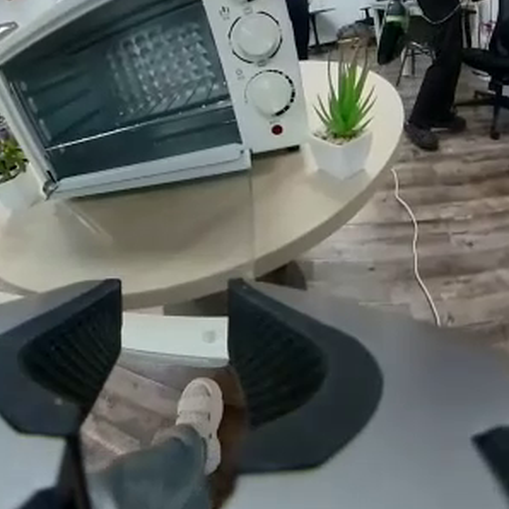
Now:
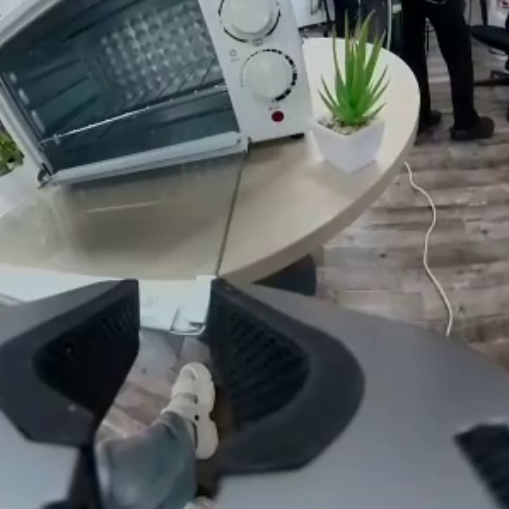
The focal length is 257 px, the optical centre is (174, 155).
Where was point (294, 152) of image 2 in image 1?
[291, 162]
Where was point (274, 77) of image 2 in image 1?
[274, 95]
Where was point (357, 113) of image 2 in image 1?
[348, 126]
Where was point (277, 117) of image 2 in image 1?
[276, 130]
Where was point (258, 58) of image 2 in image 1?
[261, 78]
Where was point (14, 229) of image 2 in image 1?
[16, 233]
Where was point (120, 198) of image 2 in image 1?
[126, 205]
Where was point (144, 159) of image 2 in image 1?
[150, 168]
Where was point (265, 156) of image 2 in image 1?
[264, 166]
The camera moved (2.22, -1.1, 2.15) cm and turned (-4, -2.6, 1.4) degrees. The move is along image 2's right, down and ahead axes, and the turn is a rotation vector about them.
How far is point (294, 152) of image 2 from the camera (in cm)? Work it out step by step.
In image 1: (291, 162)
Lens distortion: too large to triangulate
Depth by eye ≈ 27.1 cm
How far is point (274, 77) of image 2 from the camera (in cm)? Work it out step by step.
In image 1: (274, 95)
Lens distortion: too large to triangulate
Depth by eye ≈ 22.9 cm
